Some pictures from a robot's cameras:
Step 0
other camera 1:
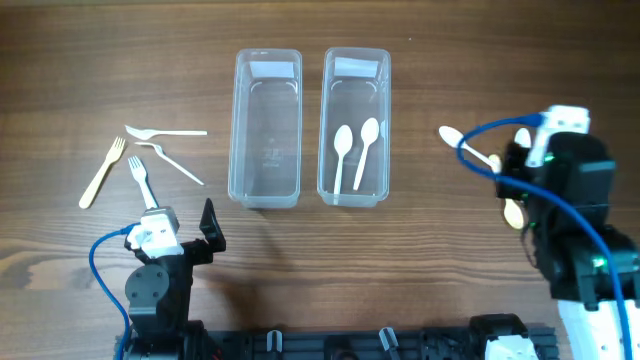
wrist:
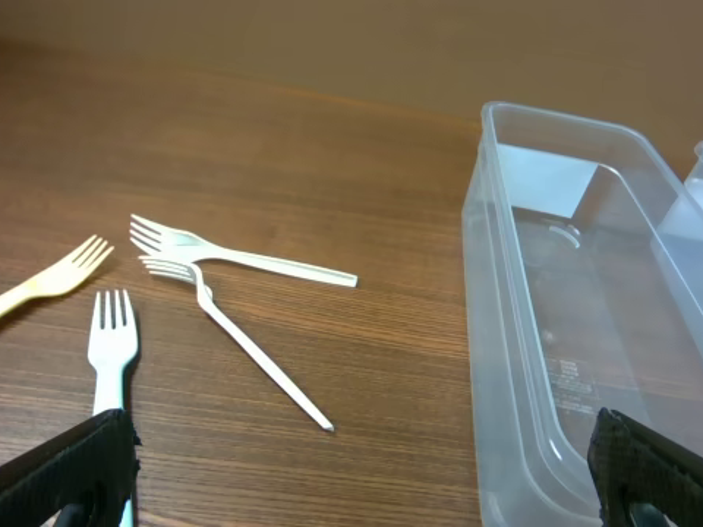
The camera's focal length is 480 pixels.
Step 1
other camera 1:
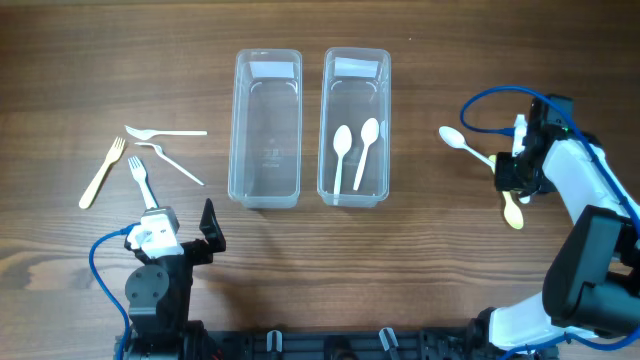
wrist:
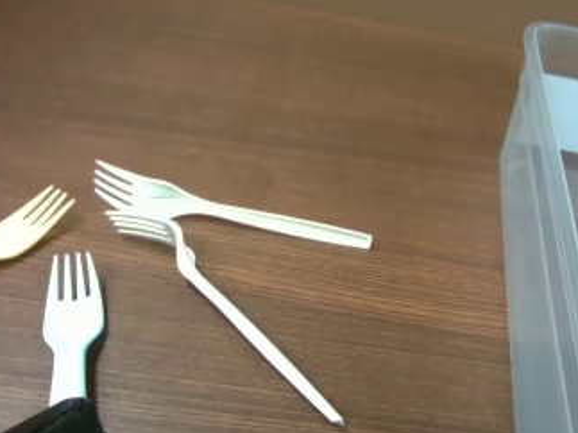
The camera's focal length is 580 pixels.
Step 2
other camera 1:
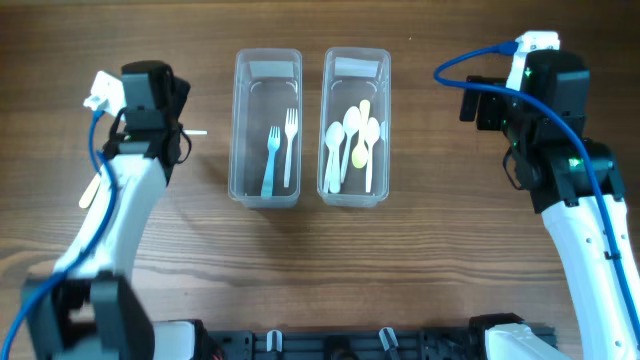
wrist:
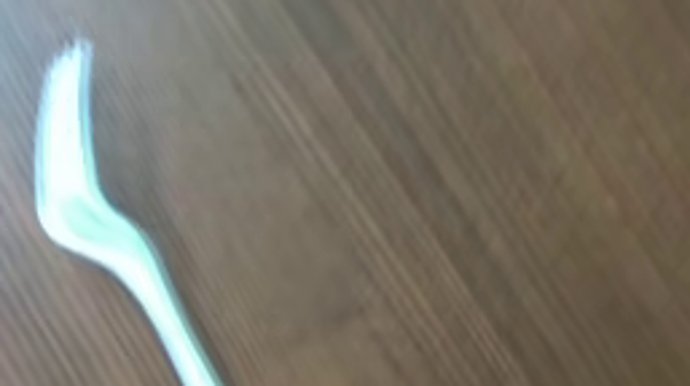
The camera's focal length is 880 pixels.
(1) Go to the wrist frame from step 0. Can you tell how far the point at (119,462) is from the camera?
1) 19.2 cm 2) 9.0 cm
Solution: 2
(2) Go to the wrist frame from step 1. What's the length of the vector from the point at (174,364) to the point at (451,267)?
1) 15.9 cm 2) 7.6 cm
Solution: 1
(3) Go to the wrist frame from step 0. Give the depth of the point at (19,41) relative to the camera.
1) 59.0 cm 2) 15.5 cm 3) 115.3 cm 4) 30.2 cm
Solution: 1
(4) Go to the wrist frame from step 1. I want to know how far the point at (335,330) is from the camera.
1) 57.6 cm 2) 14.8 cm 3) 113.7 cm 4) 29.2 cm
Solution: 4
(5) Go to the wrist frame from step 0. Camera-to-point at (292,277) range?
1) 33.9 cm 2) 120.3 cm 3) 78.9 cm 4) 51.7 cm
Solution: 1
